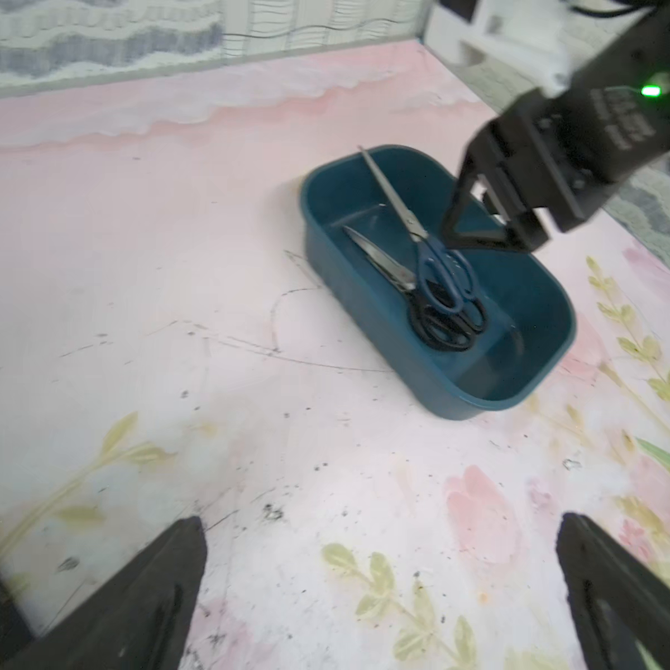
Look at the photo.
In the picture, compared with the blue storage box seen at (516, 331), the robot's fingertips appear lower.
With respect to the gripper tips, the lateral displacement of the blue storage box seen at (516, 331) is 14 centimeters to the right.
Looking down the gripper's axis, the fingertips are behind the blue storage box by 27 centimeters.
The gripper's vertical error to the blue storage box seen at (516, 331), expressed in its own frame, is 9 centimeters down.
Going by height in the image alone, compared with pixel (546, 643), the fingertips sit higher.
